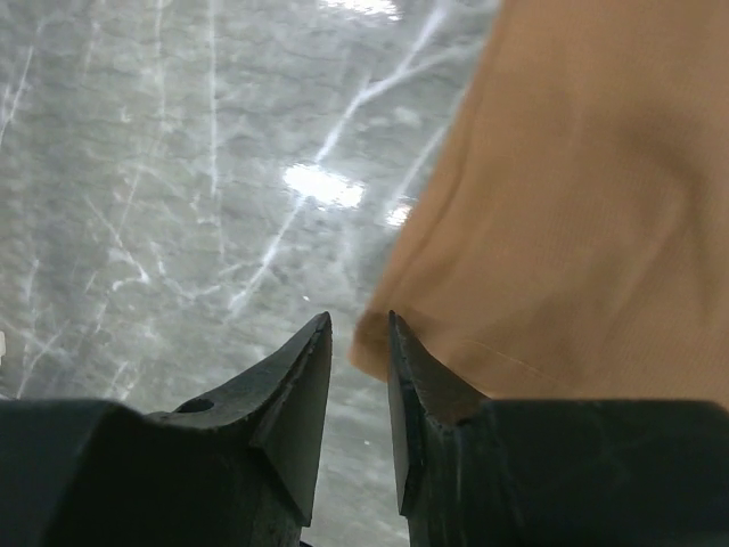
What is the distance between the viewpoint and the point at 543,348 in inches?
5.96

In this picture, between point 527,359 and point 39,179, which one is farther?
point 39,179

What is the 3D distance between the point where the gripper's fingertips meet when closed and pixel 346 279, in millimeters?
29

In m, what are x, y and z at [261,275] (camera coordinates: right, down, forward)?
(-0.046, 0.002, 0.184)

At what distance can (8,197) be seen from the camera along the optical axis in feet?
0.694

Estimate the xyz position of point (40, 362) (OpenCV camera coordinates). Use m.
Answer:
(-0.187, 0.051, 0.248)

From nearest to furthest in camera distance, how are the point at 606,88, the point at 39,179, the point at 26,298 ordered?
1. the point at 606,88
2. the point at 39,179
3. the point at 26,298

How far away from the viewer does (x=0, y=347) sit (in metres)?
0.253

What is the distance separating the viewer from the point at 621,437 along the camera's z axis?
3.2 centimetres

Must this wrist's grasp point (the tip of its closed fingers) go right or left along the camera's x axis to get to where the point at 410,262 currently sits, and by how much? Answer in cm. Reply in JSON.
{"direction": "right", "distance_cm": 1.8}

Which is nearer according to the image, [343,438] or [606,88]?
[606,88]

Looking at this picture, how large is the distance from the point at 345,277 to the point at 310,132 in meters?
0.055

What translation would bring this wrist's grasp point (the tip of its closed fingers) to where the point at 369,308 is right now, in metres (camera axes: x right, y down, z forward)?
(0.004, -0.004, 0.024)

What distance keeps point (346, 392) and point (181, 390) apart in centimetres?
8.9

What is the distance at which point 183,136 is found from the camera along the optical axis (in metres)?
0.173

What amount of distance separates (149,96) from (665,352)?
20.5cm

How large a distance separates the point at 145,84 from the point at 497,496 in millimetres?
190

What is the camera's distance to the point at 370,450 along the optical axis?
0.198m

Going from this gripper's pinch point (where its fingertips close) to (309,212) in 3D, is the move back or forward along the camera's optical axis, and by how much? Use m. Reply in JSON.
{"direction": "forward", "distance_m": 0.019}

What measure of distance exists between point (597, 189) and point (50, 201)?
228 millimetres

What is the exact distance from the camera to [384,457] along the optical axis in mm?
197

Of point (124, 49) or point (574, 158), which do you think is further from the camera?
point (124, 49)

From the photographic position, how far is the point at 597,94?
0.421 feet

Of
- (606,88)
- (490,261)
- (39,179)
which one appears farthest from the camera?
(39,179)

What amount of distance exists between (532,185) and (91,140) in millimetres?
177

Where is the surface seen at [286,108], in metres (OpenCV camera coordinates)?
(-0.031, -0.057, 0.157)

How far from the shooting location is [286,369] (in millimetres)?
96
